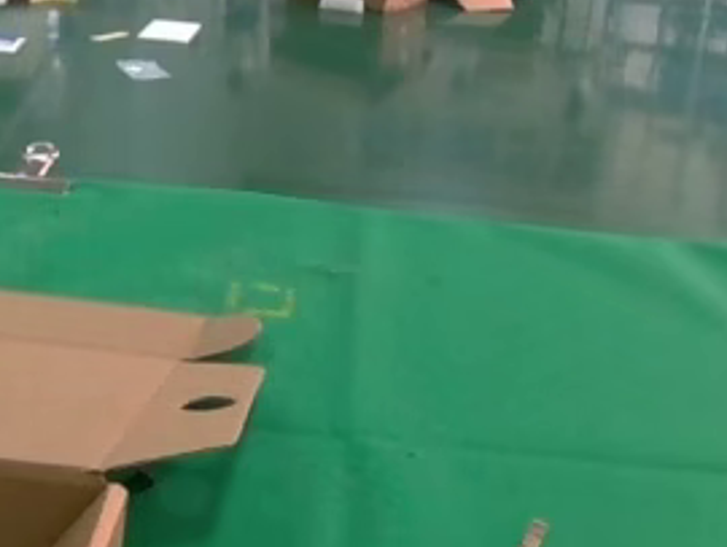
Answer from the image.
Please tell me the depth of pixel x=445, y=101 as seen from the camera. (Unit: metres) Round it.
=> 3.3 meters
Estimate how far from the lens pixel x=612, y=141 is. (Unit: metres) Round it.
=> 3.2 meters
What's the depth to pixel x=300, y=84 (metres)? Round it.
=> 3.3 meters
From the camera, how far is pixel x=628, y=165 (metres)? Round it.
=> 3.1 meters
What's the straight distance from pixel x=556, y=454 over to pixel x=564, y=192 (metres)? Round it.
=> 2.4 meters
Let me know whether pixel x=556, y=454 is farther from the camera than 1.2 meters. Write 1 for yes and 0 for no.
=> 0
